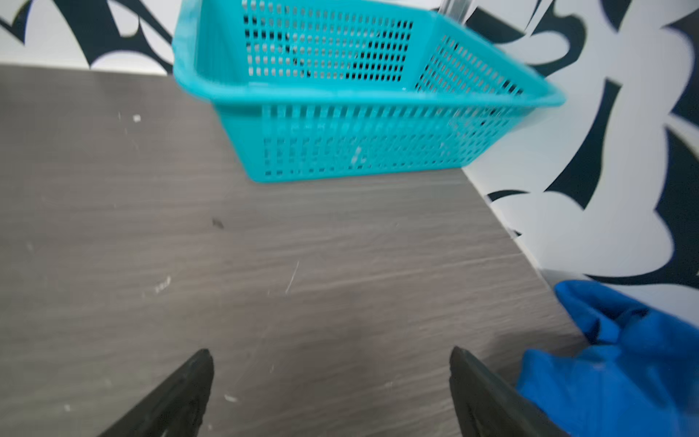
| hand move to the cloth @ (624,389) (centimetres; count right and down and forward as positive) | [17.4, 6.4, 2.9] |
